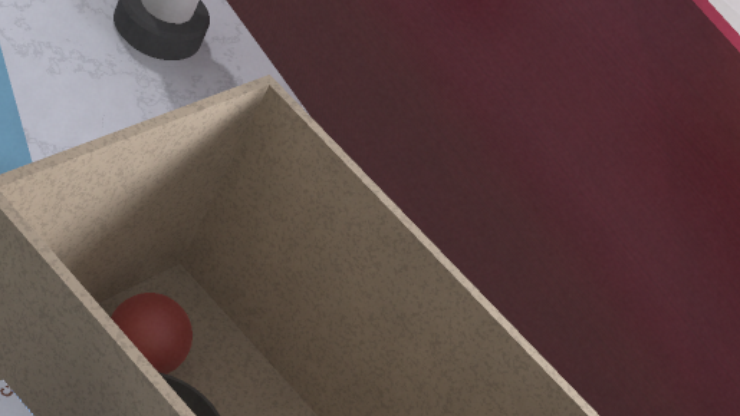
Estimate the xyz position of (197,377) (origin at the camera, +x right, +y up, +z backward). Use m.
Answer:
(-0.138, -0.136, -1.052)

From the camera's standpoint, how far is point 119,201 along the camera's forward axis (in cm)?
95.0

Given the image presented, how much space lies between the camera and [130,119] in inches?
48.01

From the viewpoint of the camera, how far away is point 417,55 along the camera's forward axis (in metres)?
1.370

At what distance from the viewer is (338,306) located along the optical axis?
101.6 cm

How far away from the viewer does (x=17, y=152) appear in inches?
44.26

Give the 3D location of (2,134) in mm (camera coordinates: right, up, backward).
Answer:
(-313, 63, -1131)

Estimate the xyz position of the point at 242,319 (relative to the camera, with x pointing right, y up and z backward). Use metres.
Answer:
(-0.107, -0.093, -1.097)

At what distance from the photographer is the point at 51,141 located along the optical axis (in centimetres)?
116.1

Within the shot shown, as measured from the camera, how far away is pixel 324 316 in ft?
3.381

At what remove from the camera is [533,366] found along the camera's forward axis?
0.908 meters

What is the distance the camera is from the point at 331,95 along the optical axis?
1486mm
